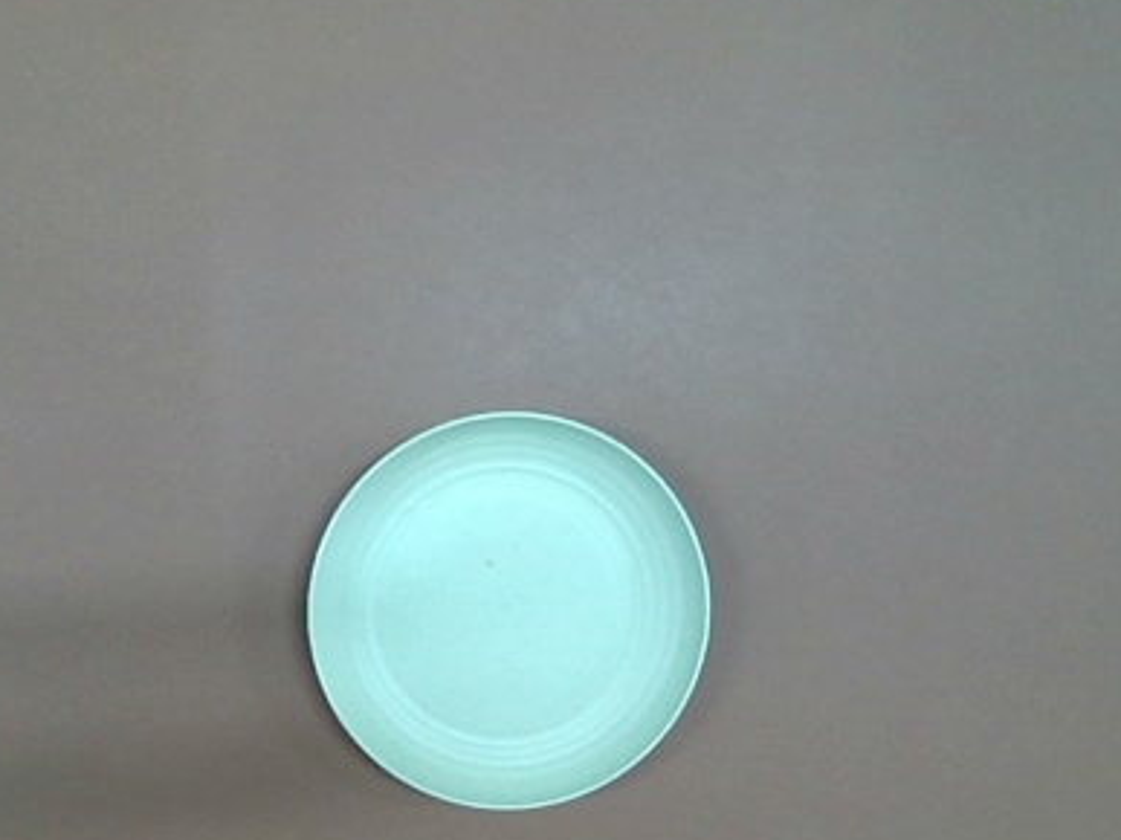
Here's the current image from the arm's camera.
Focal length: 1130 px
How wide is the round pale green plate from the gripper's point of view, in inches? 8.9 in.
